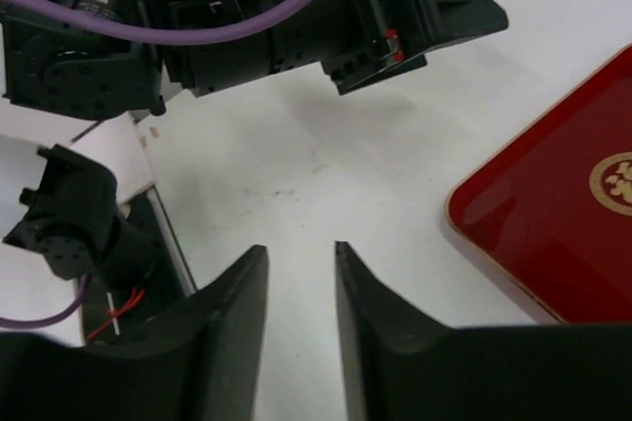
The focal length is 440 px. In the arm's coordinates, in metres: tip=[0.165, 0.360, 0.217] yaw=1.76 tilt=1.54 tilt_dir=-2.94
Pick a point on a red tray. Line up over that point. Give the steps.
Red tray: at (564, 208)
Going straight down, the gripper lands at: (415, 389)
Gap right in the picture ≈ 0.129 m
Gap up in the picture ≈ 0.112 m
Picture right, in the arm's axes = (cos(yaw), sin(yaw)) = (cos(1.76), sin(1.76)) = (-0.188, 0.982)
Picture up, in the arm's axes = (-sin(yaw), cos(yaw)) = (-0.982, -0.188)
Move = gap right * picture right + gap up * picture up = 0.129 * (-0.188, 0.982) + 0.112 * (-0.982, -0.188) = (-0.134, 0.106) m
New position = tip + move = (0.165, 0.360) + (-0.134, 0.106) = (0.031, 0.466) m
Distance to move = sqrt((-0.134)^2 + 0.106^2) = 0.171 m
Already lined up (within 0.02 m)? 0.171 >= 0.02, so no
